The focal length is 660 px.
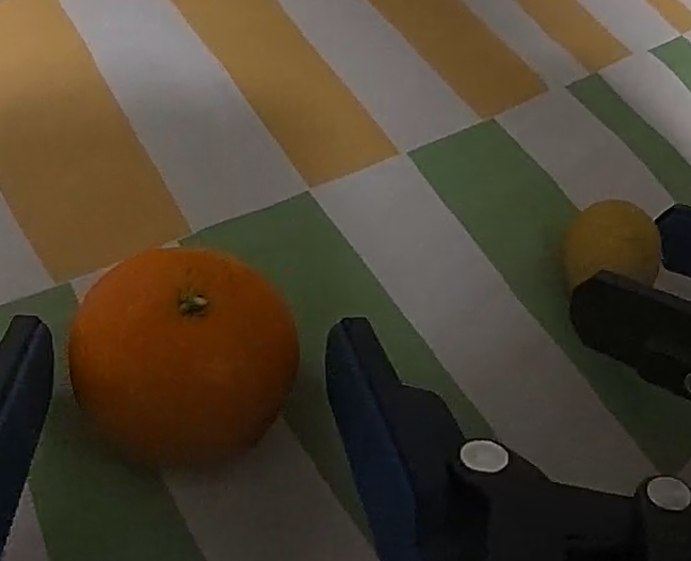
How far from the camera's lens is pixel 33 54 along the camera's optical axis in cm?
16.6

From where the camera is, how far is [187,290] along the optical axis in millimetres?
107

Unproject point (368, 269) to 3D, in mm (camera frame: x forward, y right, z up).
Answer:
(158, 6, 3)

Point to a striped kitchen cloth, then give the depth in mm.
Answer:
(91, 80), 166 mm

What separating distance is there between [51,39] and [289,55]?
0.073 metres

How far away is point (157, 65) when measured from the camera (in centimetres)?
17.5

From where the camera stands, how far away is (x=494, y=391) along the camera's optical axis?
0.149 metres

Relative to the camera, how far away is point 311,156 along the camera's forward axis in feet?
0.564

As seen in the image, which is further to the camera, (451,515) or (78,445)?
(78,445)

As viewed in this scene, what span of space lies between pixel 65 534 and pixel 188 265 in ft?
0.187

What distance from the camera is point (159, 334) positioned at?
4.04 inches

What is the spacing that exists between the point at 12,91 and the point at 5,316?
70 millimetres

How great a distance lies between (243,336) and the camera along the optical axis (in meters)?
0.108

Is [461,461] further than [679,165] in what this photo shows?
No

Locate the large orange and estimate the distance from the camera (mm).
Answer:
(182, 354), 103 mm

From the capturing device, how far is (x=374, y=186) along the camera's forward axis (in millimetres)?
172

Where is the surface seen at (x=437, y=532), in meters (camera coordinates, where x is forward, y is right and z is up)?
(0.077, 0.013, -0.031)

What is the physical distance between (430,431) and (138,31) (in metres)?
0.151
